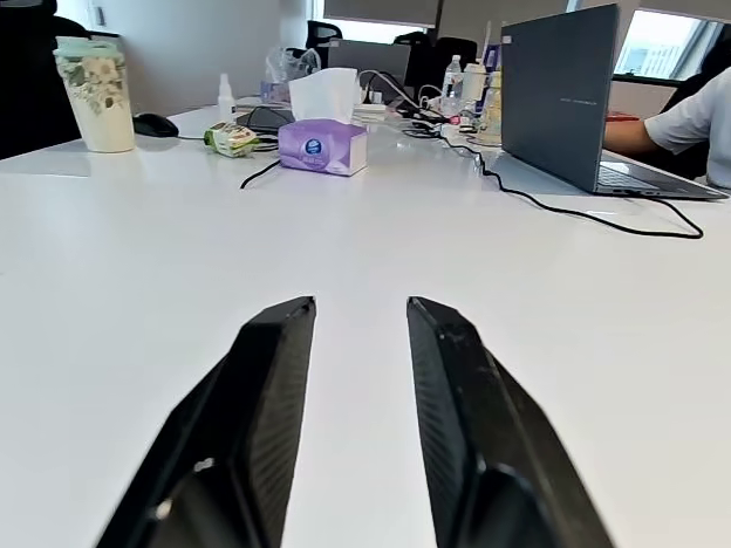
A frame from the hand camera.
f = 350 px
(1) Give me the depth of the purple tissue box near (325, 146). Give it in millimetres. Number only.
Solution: 577
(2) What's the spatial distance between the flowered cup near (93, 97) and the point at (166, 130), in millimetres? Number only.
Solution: 185
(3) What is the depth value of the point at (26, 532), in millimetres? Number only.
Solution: 131
